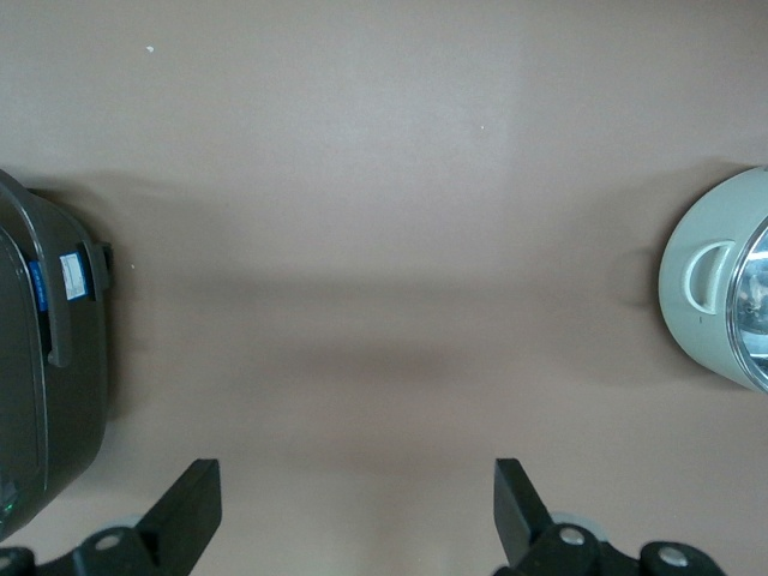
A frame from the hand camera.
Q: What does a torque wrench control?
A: How tightly a bolt is turned
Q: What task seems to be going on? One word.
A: Unclear
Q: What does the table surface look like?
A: It is a plain greyish-beige surface with soft shadows and a few tiny white specks.
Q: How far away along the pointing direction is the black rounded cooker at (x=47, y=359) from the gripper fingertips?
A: 0.262 m
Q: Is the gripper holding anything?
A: No, its jaws are open and nothing is between them.
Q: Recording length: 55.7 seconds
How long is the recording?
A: The recording is 55.7 seconds long.
